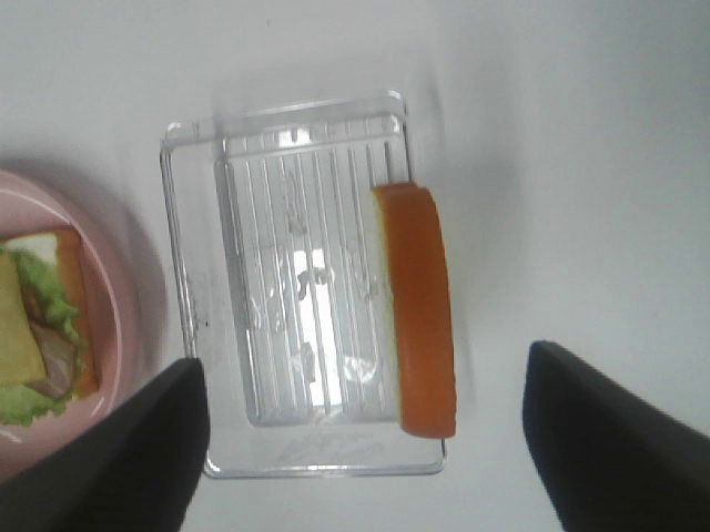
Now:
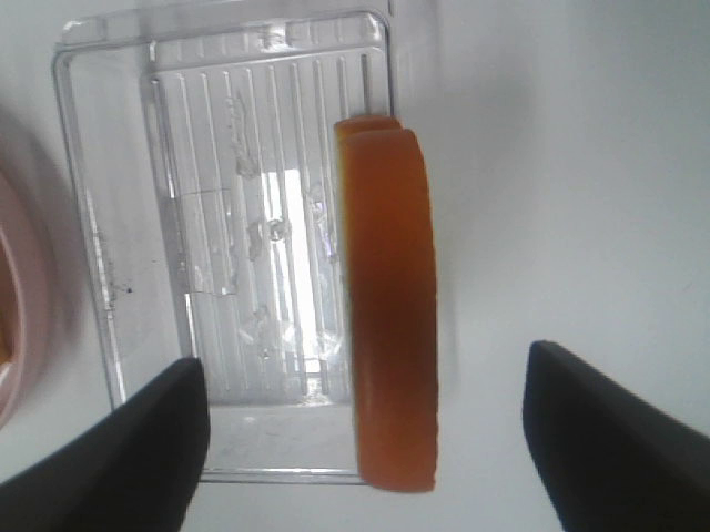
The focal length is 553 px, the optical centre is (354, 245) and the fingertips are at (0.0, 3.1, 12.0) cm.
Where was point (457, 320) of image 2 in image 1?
[471, 352]
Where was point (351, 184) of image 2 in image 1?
[388, 221]
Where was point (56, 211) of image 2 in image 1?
[144, 266]
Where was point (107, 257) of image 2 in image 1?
[192, 296]
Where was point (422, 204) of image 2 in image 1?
[436, 233]
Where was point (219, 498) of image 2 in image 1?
[277, 491]
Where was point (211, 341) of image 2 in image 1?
[267, 369]
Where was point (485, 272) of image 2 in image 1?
[491, 308]
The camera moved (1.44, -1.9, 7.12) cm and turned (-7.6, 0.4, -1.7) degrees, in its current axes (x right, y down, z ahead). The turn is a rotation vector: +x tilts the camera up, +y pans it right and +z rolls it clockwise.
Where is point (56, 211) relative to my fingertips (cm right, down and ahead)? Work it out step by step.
Same point in image 1: (144, 266)
Lens distortion: small
Without the rotation = (144, 266) rotated by (7.6, -0.4, 1.7) degrees = (139, 186)
Parallax in x = 139 - 56 = 83 px
Pixels from centre = 139 - 354 = -215 px
Depth = (focal length * move right - pixels from centre * move ahead) / parallax = (553 * 1.44 - (-215) * 7.12) / 83 = (796.32 - (-1530.8)) / 83 = 2327.12 / 83 = 28.0 cm
Right of the camera = (x - centre x) * depth / focal length = (56 - 354) * 28.0 / 553 = -15.1 cm
Down from the camera = (y - centre y) * depth / focal length = (211 - 245) * 28.0 / 553 = -1.7 cm
From the fingertips = (right, down, depth) - fingertips = (-15.1, -1.7, 28.0) - (0.0, 3.1, 12.0) = (-15.1, -4.8, 16.0) cm
Is that point where the fingertips would close? no
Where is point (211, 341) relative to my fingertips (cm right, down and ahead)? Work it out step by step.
Same point in image 1: (267, 369)
Lens distortion: small
Without the rotation = (267, 369) rotated by (7.6, -0.4, 1.7) degrees = (262, 291)
Parallax in x = 262 - 211 = 51 px
Pixels from centre = 262 - 354 = -92 px
Depth = (focal length * move right - pixels from centre * move ahead) / parallax = (553 * 1.44 - (-92) * 7.12) / 51 = (796.32 - (-655.04)) / 51 = 1451.36 / 51 = 28.5 cm
Right of the camera = (x - centre x) * depth / focal length = (211 - 354) * 28.5 / 553 = -7.4 cm
Down from the camera = (y - centre y) * depth / focal length = (341 - 245) * 28.5 / 553 = 4.9 cm
From the fingertips = (right, down, depth) - fingertips = (-7.4, 4.9, 28.5) - (0.0, 3.1, 12.0) = (-7.4, 1.8, 16.5) cm
Is that point where the fingertips would close? no
